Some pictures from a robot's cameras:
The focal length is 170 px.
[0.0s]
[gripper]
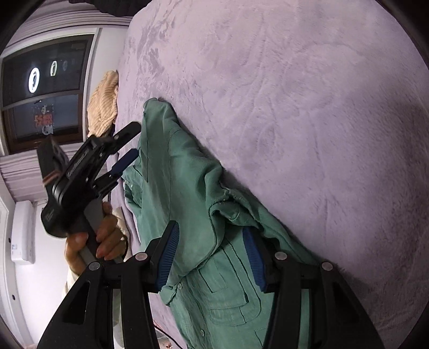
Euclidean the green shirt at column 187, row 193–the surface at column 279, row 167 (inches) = 4
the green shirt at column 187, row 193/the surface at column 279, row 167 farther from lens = green shirt at column 187, row 193
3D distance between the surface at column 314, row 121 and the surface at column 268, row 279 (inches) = 3
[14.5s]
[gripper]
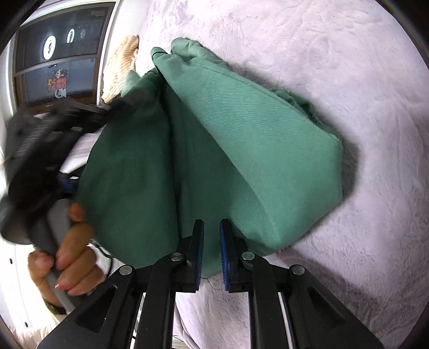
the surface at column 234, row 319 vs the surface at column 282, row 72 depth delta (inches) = 3
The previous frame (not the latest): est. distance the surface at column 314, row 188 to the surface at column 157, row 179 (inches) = 8
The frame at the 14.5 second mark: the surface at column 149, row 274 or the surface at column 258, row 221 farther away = surface at column 258, row 221
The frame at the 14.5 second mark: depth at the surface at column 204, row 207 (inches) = 5
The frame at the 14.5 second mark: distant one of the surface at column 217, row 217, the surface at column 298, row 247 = surface at column 217, row 217
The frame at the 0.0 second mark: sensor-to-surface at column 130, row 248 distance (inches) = 24
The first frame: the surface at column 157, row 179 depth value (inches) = 9
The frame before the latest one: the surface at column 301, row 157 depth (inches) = 3
